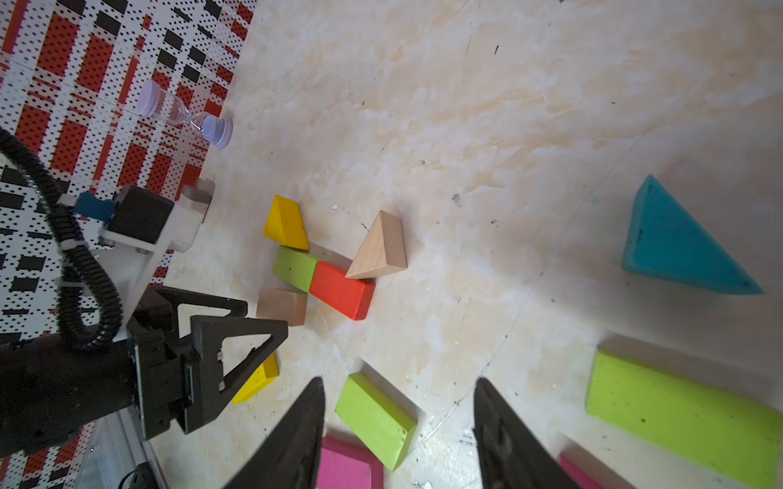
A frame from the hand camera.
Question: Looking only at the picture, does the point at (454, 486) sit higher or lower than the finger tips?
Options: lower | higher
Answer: lower

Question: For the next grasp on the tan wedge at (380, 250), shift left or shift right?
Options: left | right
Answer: left

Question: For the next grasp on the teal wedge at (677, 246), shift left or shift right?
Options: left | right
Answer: right

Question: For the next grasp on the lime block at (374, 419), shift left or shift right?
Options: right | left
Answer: left

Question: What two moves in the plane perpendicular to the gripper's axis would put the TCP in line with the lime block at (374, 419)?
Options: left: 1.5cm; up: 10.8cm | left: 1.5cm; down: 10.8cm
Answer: left: 1.5cm; down: 10.8cm

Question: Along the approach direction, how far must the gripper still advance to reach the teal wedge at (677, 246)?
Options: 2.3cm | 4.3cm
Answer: 4.3cm

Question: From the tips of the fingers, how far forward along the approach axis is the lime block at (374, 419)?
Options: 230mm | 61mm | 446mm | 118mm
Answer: 61mm

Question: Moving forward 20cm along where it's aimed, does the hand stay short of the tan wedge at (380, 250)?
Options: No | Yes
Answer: No

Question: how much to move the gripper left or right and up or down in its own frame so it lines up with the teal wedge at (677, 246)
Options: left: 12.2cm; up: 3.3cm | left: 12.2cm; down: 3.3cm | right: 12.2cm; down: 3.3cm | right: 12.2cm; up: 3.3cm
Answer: right: 12.2cm; up: 3.3cm

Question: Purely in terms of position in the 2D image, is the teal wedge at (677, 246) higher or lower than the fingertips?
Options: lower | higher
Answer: higher

